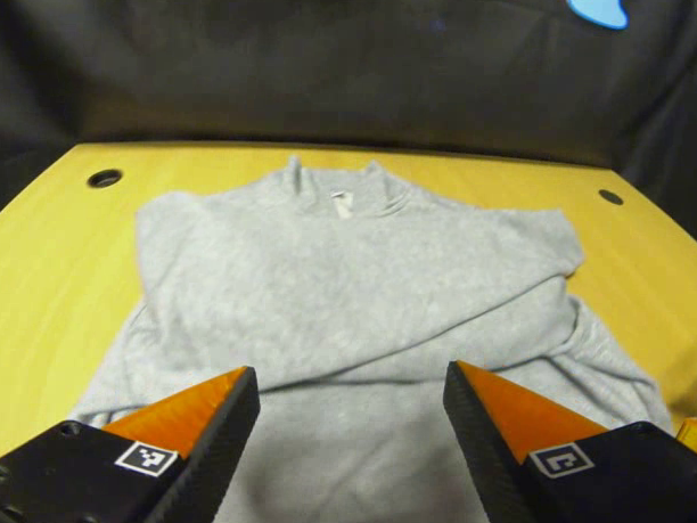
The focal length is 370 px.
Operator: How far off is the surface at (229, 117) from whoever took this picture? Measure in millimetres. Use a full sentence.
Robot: The surface at (229, 117) has a depth from the camera of 461 mm.
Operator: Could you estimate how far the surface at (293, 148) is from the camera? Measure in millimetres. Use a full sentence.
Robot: The range from the camera to the surface at (293, 148) is 507 mm.
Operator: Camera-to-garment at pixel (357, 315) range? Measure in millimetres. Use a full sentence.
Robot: The garment at pixel (357, 315) appears at a camera distance of 248 mm.
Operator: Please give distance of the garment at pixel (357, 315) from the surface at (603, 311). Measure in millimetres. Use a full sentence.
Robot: In the real scene, the garment at pixel (357, 315) and the surface at (603, 311) are separated by 255 mm, point to point.
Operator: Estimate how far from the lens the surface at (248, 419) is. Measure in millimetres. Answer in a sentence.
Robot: The camera's distance to the surface at (248, 419) comes out to 126 mm.
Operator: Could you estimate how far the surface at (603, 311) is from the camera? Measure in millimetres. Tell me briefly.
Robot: The surface at (603, 311) sits 300 mm from the camera.
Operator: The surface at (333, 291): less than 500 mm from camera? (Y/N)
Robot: Y
